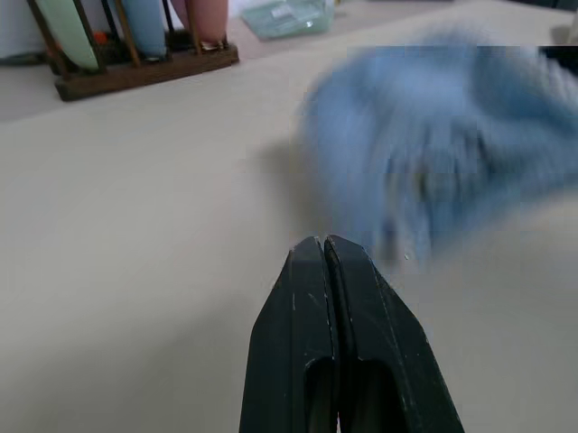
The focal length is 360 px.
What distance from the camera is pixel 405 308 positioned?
68 mm

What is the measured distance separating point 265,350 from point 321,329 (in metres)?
0.010

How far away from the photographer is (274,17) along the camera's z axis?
554 mm

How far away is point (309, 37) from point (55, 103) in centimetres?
35.3

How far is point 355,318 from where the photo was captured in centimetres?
6.3

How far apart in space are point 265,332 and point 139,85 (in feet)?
1.373

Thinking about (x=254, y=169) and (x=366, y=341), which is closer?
(x=366, y=341)

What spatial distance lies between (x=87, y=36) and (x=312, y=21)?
31.6 cm

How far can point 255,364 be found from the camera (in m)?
0.060

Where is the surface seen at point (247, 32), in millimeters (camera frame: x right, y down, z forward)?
(-67, -293, 554)

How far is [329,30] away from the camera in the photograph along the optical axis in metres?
0.554

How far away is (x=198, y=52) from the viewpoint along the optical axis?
428 millimetres

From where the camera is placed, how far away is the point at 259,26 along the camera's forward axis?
0.545 metres

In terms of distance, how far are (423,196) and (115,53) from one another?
0.419 m

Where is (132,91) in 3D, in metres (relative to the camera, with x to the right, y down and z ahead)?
(-0.177, -0.143, 0.396)

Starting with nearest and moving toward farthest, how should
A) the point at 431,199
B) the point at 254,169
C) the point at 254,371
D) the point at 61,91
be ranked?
the point at 254,371 < the point at 431,199 < the point at 254,169 < the point at 61,91

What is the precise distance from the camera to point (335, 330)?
6.4 cm

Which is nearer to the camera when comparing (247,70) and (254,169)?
(254,169)

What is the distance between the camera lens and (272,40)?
523 mm

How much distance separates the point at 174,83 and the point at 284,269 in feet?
1.286

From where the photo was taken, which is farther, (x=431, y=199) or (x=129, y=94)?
(x=129, y=94)

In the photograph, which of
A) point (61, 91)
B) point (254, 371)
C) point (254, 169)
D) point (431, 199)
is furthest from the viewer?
point (61, 91)

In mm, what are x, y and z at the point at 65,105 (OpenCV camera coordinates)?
(-239, -121, 373)
